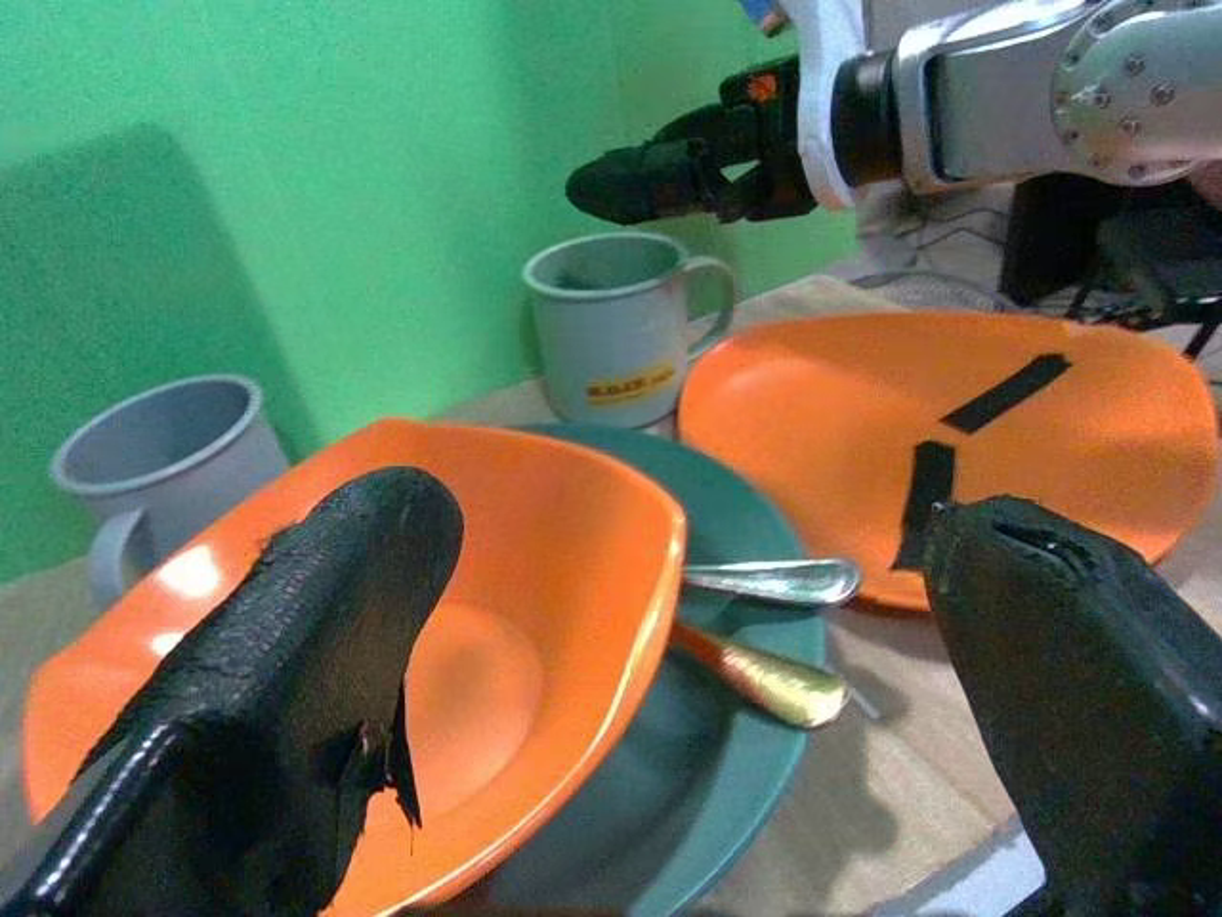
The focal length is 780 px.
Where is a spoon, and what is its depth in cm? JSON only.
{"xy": [829, 581], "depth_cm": 24.8}
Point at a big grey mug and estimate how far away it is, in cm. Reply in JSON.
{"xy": [613, 295], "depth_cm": 36.6}
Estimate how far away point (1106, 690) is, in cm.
6.8
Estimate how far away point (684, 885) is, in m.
0.189
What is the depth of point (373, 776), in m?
0.080
